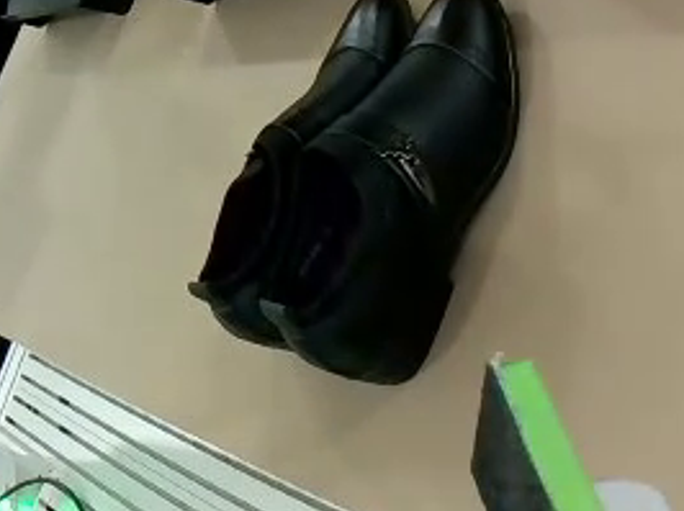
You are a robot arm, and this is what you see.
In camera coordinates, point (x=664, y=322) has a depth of 46.2 cm.
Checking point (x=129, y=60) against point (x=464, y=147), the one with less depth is point (x=464, y=147).
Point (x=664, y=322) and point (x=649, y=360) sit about 2.1 cm from each other.
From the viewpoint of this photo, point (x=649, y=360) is 46.0 cm away.
